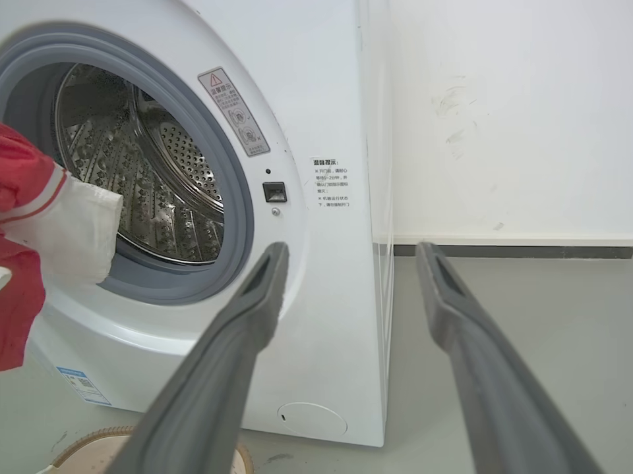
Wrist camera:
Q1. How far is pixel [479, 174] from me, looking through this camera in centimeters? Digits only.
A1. 82.7

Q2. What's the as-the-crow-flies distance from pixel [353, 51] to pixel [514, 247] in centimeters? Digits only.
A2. 87.6

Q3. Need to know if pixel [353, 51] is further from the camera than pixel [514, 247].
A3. nope

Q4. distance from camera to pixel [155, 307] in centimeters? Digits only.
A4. 49.1

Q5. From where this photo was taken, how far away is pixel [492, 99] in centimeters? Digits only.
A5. 72.9

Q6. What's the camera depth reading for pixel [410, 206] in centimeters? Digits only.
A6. 92.8

